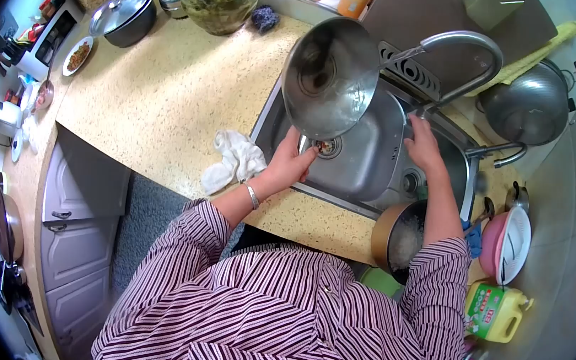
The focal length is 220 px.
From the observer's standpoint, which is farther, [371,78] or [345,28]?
[371,78]

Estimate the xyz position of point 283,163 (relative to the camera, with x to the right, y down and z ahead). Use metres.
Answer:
(-0.007, -0.029, 0.387)

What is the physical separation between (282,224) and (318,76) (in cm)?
33.0

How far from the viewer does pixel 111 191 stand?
90.2 cm

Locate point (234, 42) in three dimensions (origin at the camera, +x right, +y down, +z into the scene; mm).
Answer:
(-152, -379, 507)

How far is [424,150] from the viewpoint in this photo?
0.37m

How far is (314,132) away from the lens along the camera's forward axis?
41.8 centimetres

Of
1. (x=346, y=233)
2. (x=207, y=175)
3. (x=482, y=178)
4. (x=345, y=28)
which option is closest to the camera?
(x=345, y=28)

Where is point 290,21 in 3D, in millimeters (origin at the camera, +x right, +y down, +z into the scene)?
(2, -469, 526)

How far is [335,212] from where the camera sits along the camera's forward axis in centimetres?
50.1

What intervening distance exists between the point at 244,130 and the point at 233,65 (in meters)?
0.19

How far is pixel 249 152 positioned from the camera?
46.3 cm

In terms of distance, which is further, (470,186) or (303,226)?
(470,186)

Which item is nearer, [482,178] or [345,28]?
[345,28]

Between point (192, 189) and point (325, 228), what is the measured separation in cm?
31.8

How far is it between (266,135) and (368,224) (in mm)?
332

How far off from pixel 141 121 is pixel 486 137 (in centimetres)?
118.3

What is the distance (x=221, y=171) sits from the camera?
1.483 feet

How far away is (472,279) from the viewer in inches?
21.71

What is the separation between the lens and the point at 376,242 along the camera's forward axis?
484 mm

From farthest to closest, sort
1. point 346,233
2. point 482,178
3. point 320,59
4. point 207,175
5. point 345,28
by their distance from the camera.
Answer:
1. point 482,178
2. point 346,233
3. point 207,175
4. point 320,59
5. point 345,28

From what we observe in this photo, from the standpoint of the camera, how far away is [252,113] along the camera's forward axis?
1.630 ft

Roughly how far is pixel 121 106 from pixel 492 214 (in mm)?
1216
